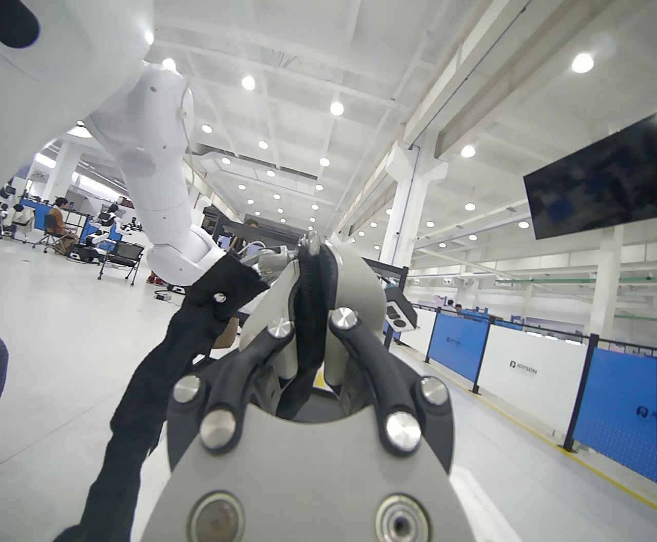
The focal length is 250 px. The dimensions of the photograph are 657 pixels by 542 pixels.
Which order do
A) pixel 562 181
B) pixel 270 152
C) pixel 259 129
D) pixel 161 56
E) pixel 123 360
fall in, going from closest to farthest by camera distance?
1. pixel 123 360
2. pixel 562 181
3. pixel 161 56
4. pixel 259 129
5. pixel 270 152

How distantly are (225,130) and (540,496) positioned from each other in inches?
260.81

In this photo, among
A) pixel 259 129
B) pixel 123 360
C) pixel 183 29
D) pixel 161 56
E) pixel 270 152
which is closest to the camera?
pixel 123 360

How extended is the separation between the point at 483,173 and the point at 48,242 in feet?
25.592

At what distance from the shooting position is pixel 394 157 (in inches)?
156.71

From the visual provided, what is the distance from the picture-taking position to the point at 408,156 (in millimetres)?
3972

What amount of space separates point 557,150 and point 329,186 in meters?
4.353

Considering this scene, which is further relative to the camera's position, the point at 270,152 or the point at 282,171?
the point at 282,171

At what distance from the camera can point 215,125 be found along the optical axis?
506.8cm

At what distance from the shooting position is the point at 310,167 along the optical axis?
5.683 meters

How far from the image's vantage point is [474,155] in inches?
144.16

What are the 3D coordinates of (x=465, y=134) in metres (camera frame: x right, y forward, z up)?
(2.001, 3.202, 1.763)

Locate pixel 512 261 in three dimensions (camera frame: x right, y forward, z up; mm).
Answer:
(4019, 4899, 69)

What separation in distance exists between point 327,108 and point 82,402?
14.919ft

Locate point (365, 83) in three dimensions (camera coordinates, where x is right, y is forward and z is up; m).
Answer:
(0.684, 3.436, 2.608)

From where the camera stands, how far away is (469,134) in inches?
124.27

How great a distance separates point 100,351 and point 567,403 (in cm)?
418.0

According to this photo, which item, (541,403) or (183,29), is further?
(183,29)

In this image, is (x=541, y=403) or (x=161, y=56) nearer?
(x=541, y=403)

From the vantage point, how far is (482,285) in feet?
17.501

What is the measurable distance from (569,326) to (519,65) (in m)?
3.759

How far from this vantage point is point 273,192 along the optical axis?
21.904 feet

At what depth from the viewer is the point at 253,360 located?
76 mm
